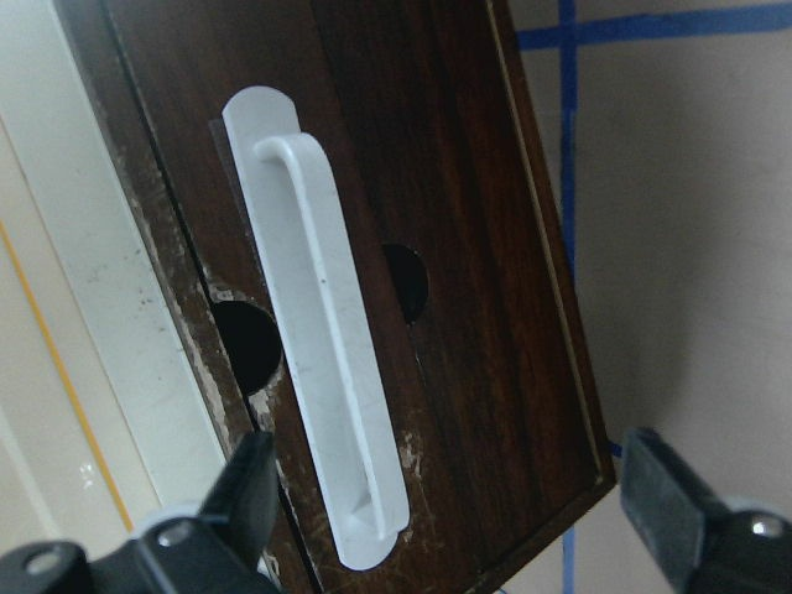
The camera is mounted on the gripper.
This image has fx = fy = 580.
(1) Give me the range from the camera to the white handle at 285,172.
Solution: 22.2 centimeters
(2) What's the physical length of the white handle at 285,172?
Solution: 20.5 centimeters
